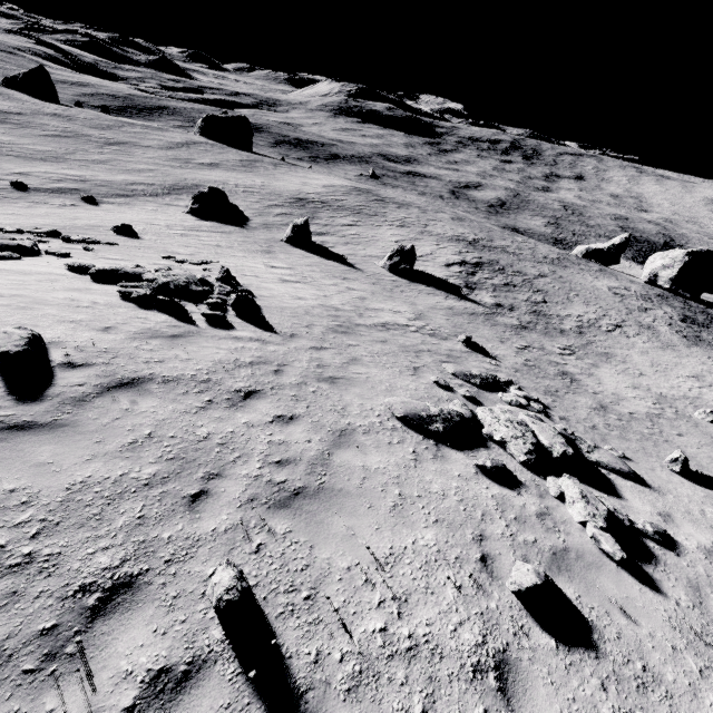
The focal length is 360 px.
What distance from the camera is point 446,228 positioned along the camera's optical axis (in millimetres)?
46000

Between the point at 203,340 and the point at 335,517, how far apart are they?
6.19 m

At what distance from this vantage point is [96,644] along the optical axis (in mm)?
3229

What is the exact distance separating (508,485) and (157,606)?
19.7ft

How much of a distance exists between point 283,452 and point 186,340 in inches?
186

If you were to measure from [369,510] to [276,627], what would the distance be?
2038 millimetres

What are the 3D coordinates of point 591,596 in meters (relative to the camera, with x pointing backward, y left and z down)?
(-5.02, -3.30, 3.38)

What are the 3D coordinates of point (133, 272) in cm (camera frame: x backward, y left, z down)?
(-1257, 788, -297)

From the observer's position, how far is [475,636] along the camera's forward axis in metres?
4.06

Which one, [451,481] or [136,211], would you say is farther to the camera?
[136,211]

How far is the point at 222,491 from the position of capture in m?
5.04

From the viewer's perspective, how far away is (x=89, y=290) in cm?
1048

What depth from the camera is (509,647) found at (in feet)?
13.3

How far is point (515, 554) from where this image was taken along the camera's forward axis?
5.35 meters

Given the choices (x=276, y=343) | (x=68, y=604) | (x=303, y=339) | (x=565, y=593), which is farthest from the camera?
(x=303, y=339)

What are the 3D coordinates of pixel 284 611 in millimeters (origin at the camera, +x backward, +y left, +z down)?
(-3873, 781, 2766)

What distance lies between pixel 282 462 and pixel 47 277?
10522 millimetres

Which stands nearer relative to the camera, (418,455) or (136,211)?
(418,455)

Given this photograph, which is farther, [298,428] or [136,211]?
[136,211]

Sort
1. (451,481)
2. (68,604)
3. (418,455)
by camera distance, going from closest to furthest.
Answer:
(68,604), (451,481), (418,455)

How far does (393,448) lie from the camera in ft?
23.1

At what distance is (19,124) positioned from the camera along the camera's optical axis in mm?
55219

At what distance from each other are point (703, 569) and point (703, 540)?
1.16 meters
